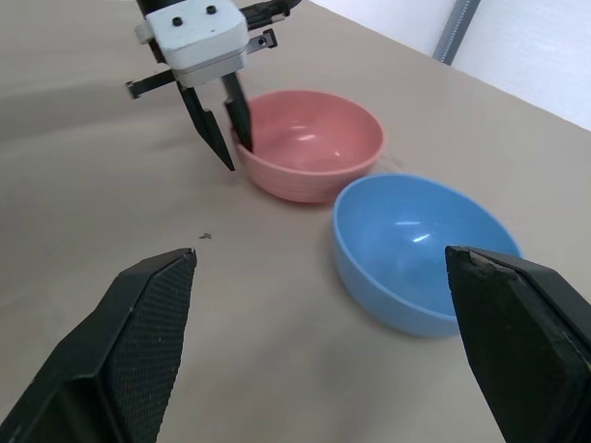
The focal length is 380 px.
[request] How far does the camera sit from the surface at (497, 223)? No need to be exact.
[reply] Roughly 283 millimetres
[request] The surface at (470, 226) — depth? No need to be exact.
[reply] Roughly 297 millimetres
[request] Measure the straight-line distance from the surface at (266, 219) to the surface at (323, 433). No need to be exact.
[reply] Roughly 162 millimetres
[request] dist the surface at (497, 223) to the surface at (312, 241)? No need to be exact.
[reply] Roughly 137 millimetres
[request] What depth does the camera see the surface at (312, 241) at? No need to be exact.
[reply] Roughly 305 millimetres
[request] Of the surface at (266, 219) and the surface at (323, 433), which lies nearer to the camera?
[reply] The surface at (323, 433)
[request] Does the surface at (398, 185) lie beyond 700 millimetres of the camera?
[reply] No
